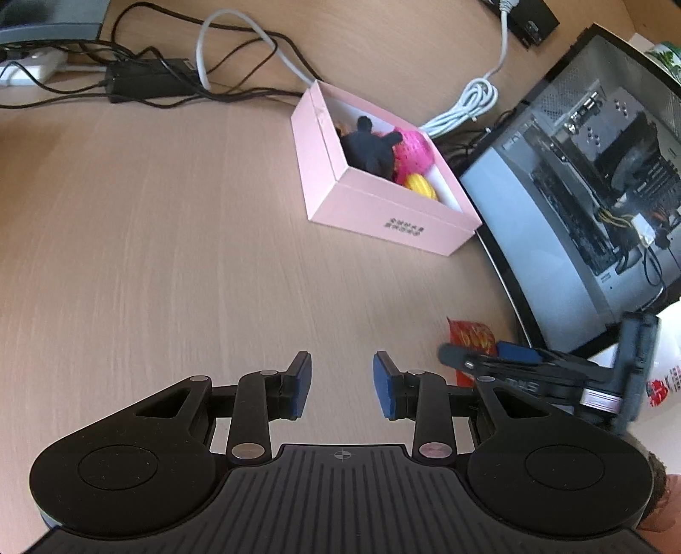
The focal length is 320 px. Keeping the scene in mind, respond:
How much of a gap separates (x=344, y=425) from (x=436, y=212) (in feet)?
0.73

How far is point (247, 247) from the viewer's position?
0.24m

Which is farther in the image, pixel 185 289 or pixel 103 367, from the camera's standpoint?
pixel 185 289

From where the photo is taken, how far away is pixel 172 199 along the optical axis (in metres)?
0.22

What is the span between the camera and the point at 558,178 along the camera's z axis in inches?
15.32

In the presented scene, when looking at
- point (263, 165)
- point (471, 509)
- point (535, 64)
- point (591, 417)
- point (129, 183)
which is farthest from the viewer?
point (535, 64)

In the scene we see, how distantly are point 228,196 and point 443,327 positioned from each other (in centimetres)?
24.0

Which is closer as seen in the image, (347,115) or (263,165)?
(263,165)

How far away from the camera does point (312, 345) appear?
0.731 ft

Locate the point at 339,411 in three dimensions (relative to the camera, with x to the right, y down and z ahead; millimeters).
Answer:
(-2, 86, 204)

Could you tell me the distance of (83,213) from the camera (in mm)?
171

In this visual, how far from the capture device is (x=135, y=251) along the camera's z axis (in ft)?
0.60

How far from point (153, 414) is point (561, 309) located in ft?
1.38

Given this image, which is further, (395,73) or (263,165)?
(395,73)

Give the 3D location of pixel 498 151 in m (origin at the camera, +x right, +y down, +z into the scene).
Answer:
(0.249, -0.211, 0.436)

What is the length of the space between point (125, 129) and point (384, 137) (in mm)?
259

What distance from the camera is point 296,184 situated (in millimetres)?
312

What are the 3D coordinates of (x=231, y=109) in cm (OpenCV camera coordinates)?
(-13.3, -21.1, 32.9)

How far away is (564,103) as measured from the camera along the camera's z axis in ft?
1.14

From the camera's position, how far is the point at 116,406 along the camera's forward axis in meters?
0.13

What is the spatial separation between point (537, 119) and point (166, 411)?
575mm

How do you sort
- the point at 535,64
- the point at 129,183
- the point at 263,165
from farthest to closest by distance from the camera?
the point at 535,64, the point at 263,165, the point at 129,183

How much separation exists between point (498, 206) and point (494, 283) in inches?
4.56
